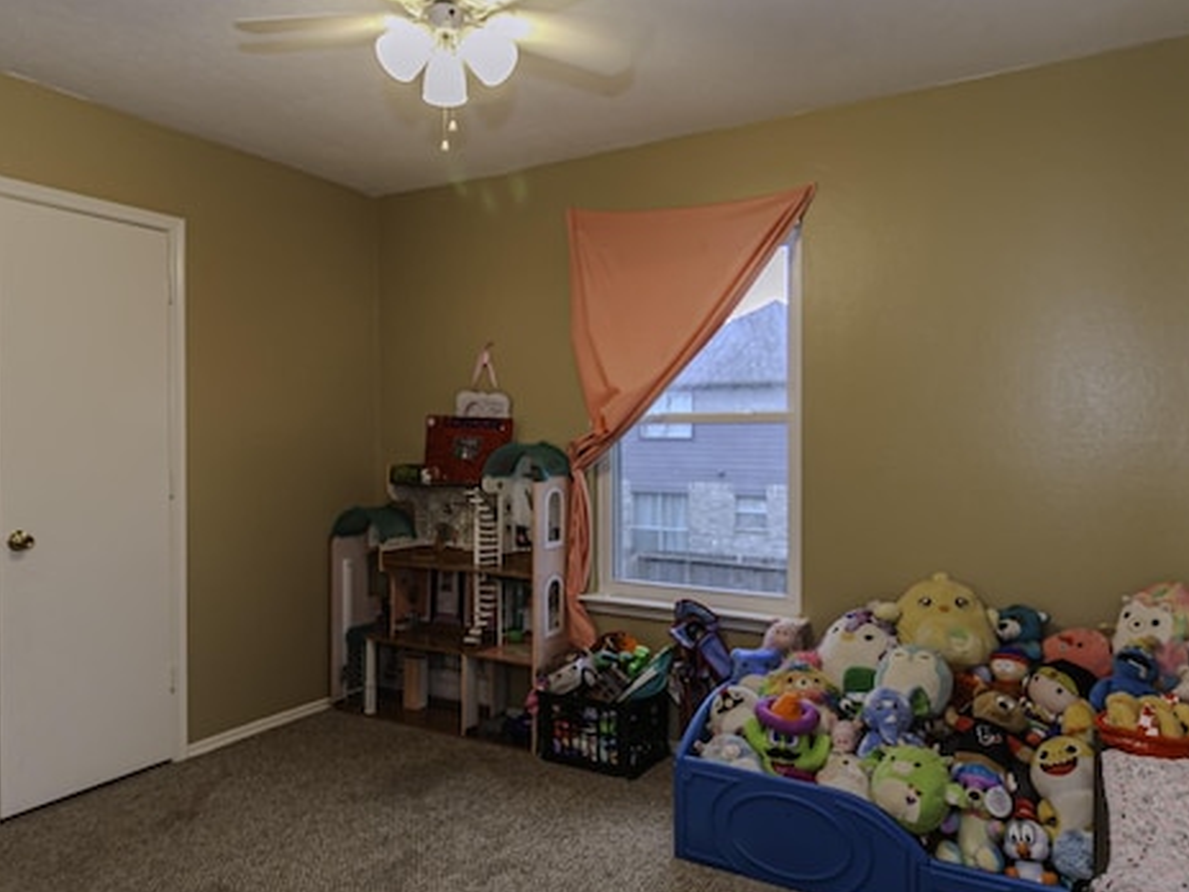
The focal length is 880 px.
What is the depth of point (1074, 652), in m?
2.596
